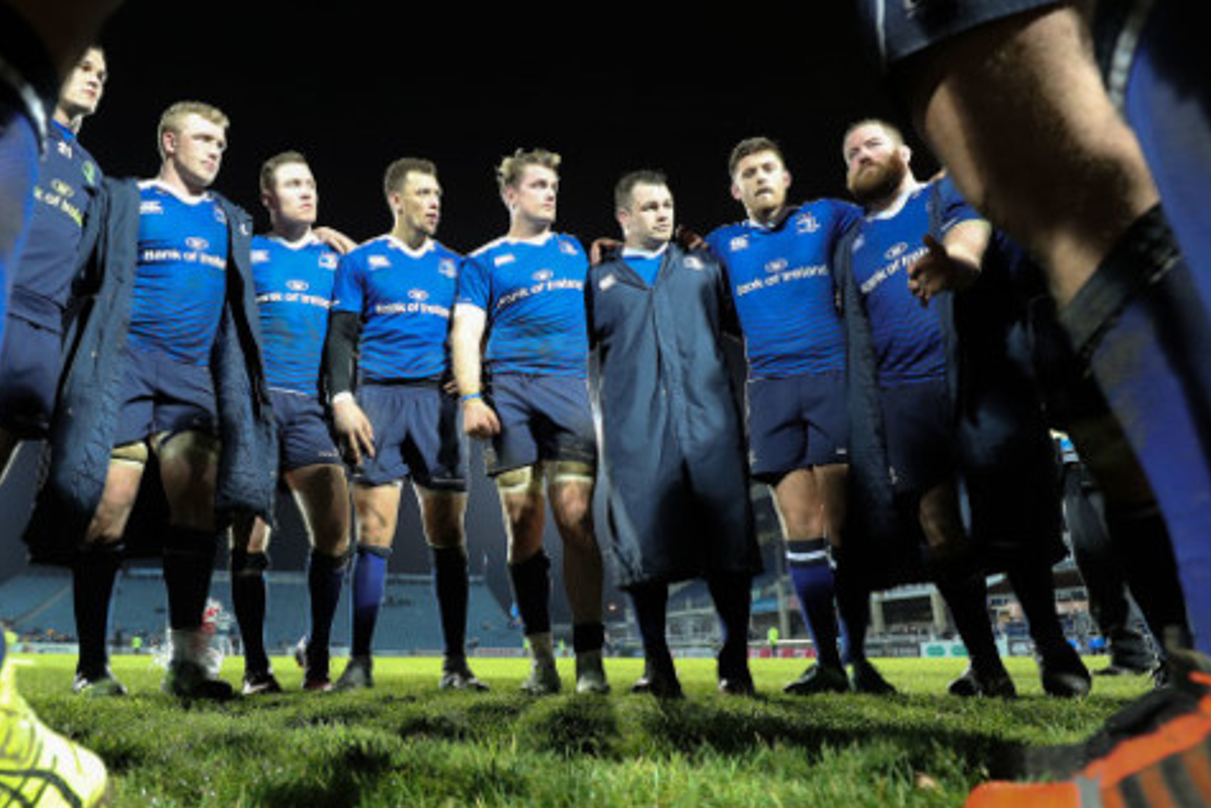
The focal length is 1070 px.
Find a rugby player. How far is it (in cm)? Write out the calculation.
Location: (794, 383)
Endpoints: (763, 138), (829, 689)
Apparent size = sqrt((829 - 763)^2 + (689 - 138)^2) = 555 px
Real size: about 187.5 cm
Depth = focal length * real size / apparent size = 1070 * 187.5 / 555 = 361.5 cm
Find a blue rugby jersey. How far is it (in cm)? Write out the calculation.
Location: (891, 289)
Endpoints: (898, 383), (913, 189)
Apparent size = sqrt((913 - 898)^2 + (383 - 189)^2) = 195 px
Real size: about 61.5 cm
Depth = focal length * real size / apparent size = 1070 * 61.5 / 195 = 337.5 cm
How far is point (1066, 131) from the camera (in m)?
1.163
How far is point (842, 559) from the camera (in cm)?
350.0
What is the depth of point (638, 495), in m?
3.095
